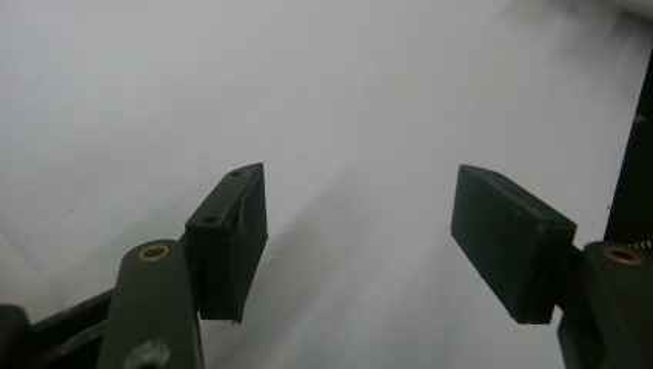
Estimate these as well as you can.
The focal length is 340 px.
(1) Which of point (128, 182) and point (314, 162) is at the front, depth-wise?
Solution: Point (128, 182).
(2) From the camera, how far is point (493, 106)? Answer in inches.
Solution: Around 8.1 inches.
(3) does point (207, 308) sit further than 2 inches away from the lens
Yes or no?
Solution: Yes.
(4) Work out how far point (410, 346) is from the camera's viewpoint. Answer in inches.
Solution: Around 5.0 inches.
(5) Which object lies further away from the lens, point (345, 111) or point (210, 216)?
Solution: Point (345, 111).
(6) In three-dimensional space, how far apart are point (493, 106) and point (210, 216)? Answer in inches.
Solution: Around 7.6 inches.
